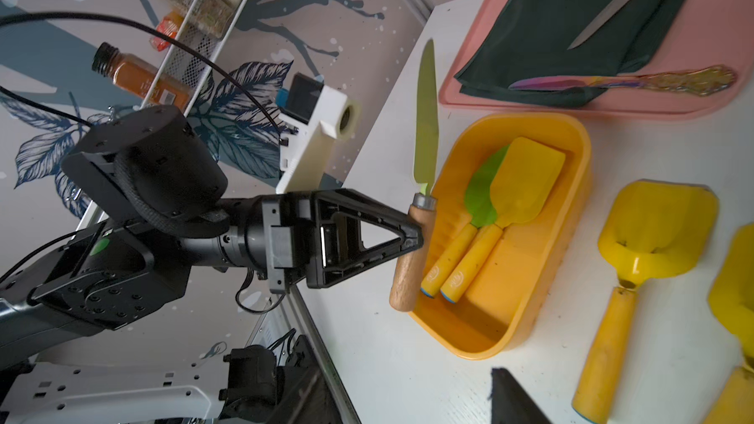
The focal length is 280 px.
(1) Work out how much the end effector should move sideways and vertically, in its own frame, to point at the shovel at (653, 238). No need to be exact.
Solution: 20 centimeters to the right; 3 centimeters down
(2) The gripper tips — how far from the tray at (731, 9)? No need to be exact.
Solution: 43 centimeters
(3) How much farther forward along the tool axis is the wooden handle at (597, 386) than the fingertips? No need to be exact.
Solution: 8 centimeters
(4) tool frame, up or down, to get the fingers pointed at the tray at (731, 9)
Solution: up
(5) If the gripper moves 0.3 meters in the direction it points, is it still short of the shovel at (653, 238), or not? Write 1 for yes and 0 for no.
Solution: 0
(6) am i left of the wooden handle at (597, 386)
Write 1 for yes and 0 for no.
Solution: 1
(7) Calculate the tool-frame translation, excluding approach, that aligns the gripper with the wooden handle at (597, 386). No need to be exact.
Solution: 15 centimeters to the right; 12 centimeters down
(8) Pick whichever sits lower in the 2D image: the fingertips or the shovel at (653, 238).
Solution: the fingertips
